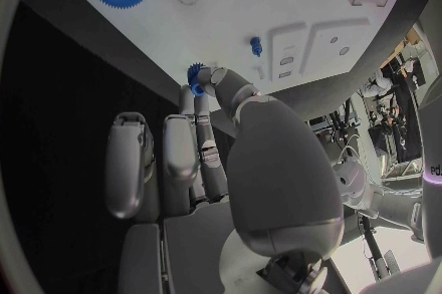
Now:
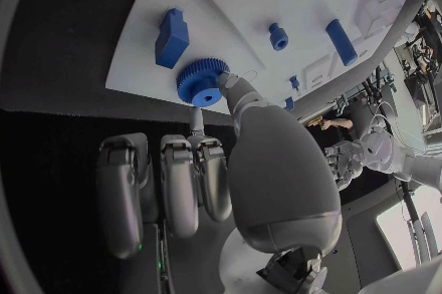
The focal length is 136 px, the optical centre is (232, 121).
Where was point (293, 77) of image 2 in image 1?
[256, 39]
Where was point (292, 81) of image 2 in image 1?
[254, 45]
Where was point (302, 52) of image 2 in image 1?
out of view
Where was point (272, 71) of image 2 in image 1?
[224, 1]
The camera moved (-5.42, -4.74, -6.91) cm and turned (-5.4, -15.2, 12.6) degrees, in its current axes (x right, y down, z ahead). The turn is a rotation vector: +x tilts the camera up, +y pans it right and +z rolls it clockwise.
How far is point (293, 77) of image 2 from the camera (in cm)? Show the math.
Match in image 1: (256, 39)
Lens distortion: too large to triangulate
Estimated depth ≈ 20.6 cm
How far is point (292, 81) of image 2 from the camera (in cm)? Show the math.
Match in image 1: (254, 45)
Lens distortion: too large to triangulate
Estimated depth ≈ 21.0 cm
